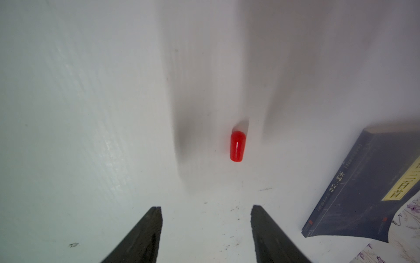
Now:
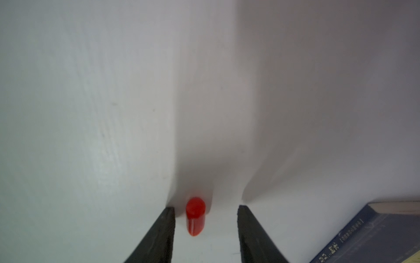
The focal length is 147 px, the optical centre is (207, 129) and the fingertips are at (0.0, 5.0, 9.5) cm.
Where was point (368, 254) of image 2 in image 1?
[368, 176]
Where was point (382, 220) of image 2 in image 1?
[376, 140]
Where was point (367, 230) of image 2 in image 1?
[365, 152]
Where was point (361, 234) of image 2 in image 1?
[360, 157]
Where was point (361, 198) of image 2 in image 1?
[358, 125]
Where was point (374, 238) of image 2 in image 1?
[371, 159]
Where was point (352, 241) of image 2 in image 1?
[354, 165]
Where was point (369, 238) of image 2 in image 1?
[367, 160]
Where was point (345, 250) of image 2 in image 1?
[350, 176]
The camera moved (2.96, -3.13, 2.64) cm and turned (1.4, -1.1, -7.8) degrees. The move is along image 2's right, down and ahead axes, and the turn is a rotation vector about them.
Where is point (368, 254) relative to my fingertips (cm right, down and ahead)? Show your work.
Same point in image 1: (368, 176)
Lens distortion: small, but non-square pixels can throw off triangulation
Depth ≈ 14.4 cm
Right of the camera ≈ 15.8 cm
Down from the camera ≈ 11.5 cm
From the fingertips = (right, down, depth) − fingertips = (15.8, 11.5, 14.4) − (0.0, 5.0, 9.5) = (15.8, 6.5, 4.9) cm
If I closed now, would that point be between the fingertips? no
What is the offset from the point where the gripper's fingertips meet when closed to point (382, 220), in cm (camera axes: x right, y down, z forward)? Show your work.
Same point in image 1: (376, 140)
Lens distortion: small, but non-square pixels can throw off triangulation
Depth ≈ 12.1 cm
Right of the camera ≈ 14.4 cm
Down from the camera ≈ 7.0 cm
From the fingertips = (right, down, depth) − fingertips = (14.4, 7.0, 12.1) − (0.0, 5.0, 9.5) = (14.4, 2.0, 2.6) cm
If I closed now, would that point be between the fingertips? no
